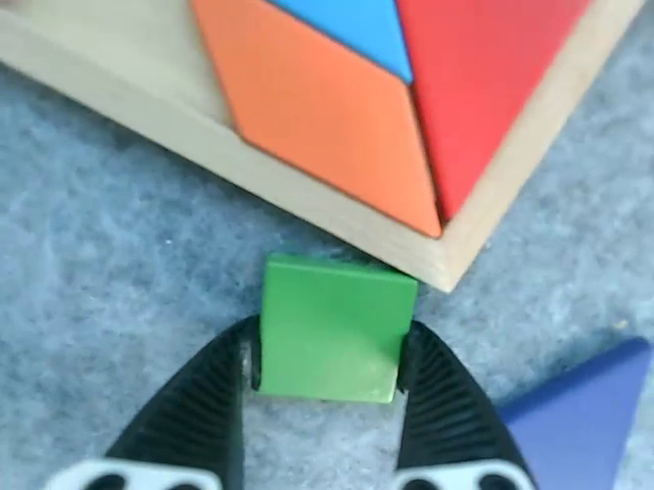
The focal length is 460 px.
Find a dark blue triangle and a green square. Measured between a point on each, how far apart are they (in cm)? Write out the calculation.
Dark blue triangle: at (577, 419), depth ≈ 11.7 cm
Green square: at (336, 327), depth ≈ 10.6 cm
Gap in the image plane ≈ 6.6 cm
Depth gap = 11.7 − 10.6 = 1.1 cm
Distance = √(gap in the image plane² + depth gap²) = √(6.6² + 1.1²) = 6.7 cm
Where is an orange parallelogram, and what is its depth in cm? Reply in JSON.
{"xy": [327, 113], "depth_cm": 9.3}
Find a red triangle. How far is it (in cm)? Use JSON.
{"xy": [480, 71], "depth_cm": 9.1}
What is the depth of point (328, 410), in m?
0.124
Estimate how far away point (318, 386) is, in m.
0.110
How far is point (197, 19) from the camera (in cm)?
8.8
